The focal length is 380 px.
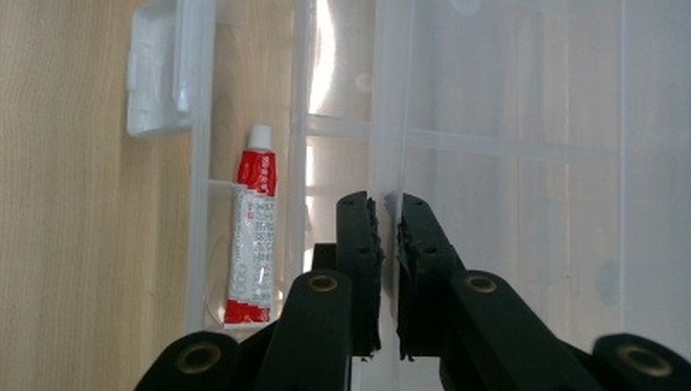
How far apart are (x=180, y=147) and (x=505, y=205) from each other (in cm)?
20.4

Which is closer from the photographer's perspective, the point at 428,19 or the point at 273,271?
the point at 428,19

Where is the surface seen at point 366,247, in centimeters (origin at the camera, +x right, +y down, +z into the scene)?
(0.5, 1.1, 8.2)

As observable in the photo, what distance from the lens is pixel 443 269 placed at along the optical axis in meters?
0.078

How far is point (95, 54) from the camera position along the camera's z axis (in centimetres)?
23.3

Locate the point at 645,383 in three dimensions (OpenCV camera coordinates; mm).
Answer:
(43, 27, 52)

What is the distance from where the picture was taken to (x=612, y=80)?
23.2cm

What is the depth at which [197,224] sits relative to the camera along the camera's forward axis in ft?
0.523

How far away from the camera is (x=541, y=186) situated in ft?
0.696

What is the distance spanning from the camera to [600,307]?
0.225m

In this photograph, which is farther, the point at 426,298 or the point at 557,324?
the point at 557,324

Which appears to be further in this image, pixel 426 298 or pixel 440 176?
pixel 440 176

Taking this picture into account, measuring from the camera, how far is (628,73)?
0.235 meters

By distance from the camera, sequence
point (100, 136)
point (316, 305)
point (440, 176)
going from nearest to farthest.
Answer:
point (316, 305) < point (440, 176) < point (100, 136)

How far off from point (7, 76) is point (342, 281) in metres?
0.255

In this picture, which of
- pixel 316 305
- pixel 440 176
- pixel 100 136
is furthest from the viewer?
pixel 100 136

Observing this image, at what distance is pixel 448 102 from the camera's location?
0.194 metres

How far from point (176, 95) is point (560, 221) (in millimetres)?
213

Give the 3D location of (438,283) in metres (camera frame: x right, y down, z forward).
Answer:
(0.019, 0.018, 0.078)

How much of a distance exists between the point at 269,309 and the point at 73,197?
13.6cm

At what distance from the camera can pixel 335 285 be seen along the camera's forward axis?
0.073m

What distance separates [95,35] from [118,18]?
1.8 cm

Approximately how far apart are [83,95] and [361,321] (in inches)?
9.36
